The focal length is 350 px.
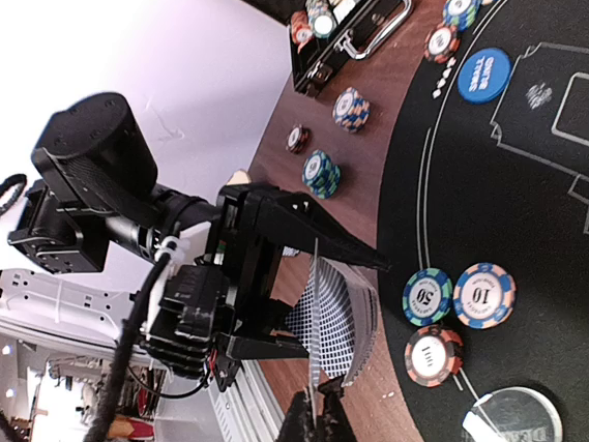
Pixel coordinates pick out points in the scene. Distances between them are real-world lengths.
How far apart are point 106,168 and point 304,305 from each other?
147mm

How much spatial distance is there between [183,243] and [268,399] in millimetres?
286

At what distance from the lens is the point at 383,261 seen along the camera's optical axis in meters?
0.20

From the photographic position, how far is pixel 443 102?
0.26m

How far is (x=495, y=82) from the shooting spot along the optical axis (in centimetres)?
21.5

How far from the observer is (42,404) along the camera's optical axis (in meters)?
2.59

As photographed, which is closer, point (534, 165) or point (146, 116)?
point (534, 165)

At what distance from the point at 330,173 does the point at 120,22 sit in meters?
0.47

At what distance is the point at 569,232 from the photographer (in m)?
0.15

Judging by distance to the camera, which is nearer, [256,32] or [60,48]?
[60,48]

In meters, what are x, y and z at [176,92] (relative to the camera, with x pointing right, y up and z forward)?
(-0.214, 0.229, 0.580)

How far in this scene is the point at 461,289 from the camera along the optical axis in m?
0.20

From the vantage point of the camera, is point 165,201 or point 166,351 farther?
point 165,201

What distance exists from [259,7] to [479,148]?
1.653 feet

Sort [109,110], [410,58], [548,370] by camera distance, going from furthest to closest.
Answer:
[410,58] → [109,110] → [548,370]

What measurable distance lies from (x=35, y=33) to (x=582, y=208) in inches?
29.19

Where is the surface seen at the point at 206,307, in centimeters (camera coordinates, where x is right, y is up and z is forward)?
(-3.4, -3.3, 12.9)

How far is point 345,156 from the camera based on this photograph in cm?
37.3

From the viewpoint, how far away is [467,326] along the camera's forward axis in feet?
0.65

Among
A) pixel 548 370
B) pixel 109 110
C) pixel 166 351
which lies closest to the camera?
pixel 166 351

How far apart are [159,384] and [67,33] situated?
817 mm

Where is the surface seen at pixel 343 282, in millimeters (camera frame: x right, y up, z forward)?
(23, -29, 164)

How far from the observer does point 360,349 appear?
0.16 meters
